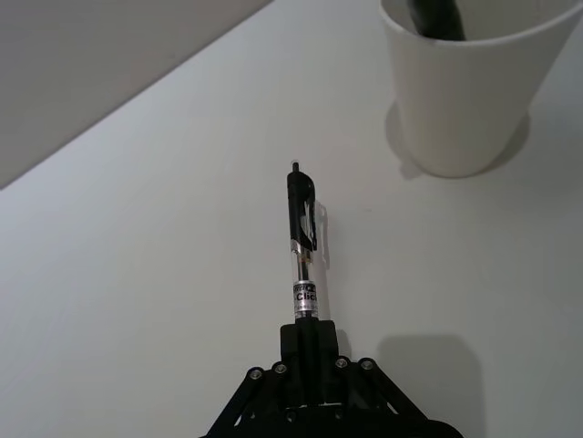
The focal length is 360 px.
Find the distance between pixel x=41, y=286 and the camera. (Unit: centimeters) About 27.2 cm.
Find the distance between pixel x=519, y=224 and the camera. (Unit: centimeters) About 20.5 cm.
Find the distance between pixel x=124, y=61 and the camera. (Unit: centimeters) About 34.0 cm.
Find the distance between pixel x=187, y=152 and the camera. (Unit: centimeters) About 30.1 cm.
